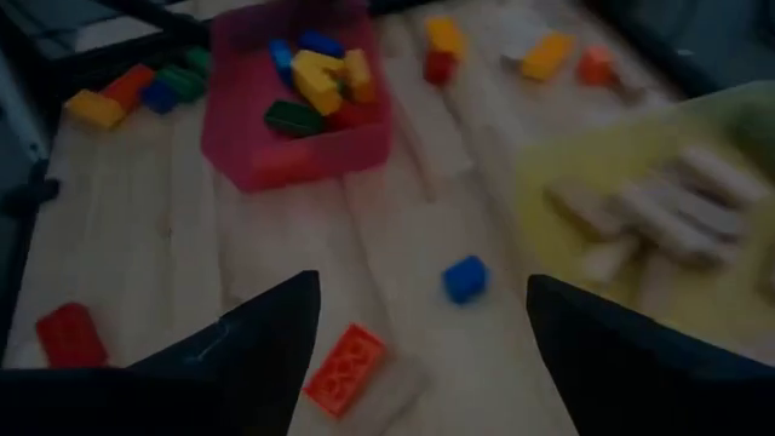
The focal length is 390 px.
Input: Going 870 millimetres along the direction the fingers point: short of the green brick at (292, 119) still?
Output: no
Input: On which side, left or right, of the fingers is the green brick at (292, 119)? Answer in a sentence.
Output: Measured against the claw, the green brick at (292, 119) lies left.
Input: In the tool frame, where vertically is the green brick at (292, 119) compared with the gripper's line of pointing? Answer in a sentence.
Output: The up/down move of the end effector in its own frame that lines it up with the green brick at (292, 119) is 6 millimetres up.
